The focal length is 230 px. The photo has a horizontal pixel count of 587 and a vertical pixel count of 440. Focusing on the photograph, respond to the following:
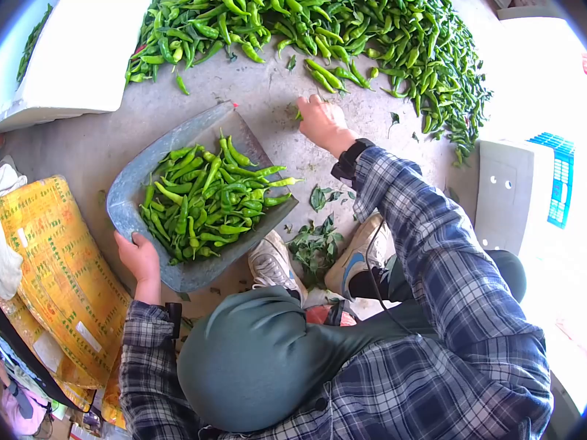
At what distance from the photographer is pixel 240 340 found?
0.148 m

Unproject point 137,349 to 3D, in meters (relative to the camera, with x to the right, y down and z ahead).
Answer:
(-0.230, 0.189, 0.230)

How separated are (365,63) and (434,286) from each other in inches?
20.11

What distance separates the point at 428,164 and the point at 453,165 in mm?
127

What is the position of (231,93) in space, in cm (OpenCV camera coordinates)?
(-12.8, -26.7, 40.6)

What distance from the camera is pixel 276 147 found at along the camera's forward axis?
46.7cm

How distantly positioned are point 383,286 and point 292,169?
12.85 inches

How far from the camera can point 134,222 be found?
390 mm

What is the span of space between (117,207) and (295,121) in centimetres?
41.3

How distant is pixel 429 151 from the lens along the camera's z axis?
55.0cm

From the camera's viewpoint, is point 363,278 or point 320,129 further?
point 363,278

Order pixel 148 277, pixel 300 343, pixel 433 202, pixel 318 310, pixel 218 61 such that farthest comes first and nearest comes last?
pixel 318 310 → pixel 218 61 → pixel 148 277 → pixel 433 202 → pixel 300 343

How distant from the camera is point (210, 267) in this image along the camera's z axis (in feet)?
1.466

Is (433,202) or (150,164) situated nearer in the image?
(433,202)

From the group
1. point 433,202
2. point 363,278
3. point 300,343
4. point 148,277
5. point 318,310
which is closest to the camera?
point 300,343

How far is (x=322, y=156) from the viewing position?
0.494 meters

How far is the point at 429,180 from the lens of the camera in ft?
1.923

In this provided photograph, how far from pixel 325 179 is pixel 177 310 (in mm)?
418

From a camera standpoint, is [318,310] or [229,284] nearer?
[229,284]

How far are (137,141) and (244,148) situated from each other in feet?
0.825

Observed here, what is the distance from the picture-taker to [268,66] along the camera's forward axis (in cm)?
40.0

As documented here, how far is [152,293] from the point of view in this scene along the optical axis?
0.311 metres

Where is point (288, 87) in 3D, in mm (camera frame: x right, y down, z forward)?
(-9, -285, 424)
